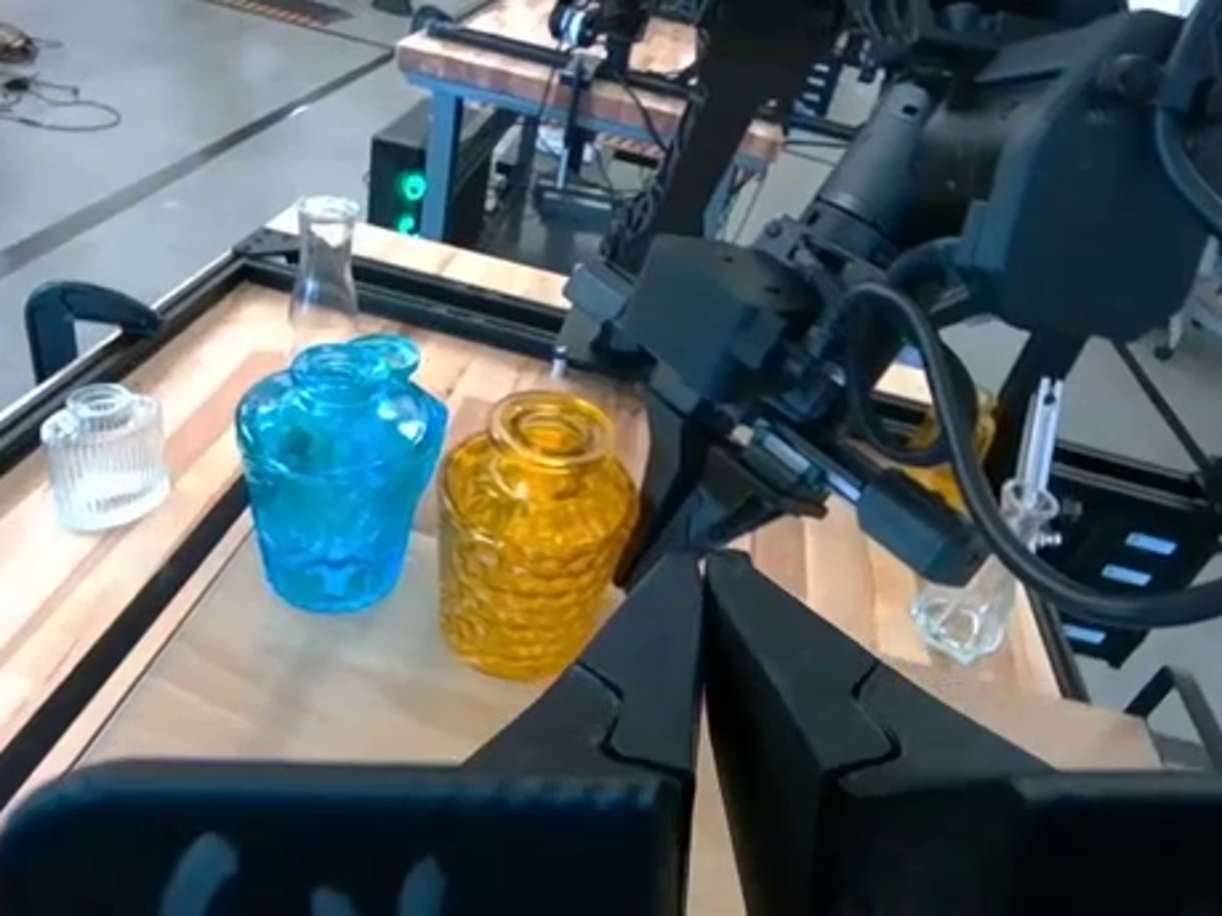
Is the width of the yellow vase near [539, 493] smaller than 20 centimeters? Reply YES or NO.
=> YES.
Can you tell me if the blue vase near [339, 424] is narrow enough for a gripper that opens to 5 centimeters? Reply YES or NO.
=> NO.
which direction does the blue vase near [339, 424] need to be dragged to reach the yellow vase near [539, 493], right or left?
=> right
